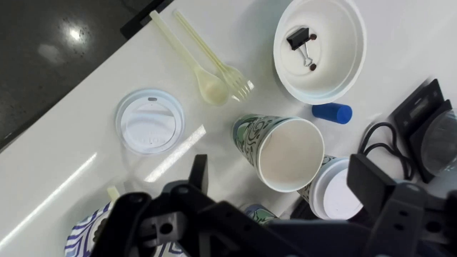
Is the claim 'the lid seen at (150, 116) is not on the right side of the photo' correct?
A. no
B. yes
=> B
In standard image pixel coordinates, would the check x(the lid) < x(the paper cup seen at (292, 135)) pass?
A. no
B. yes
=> B
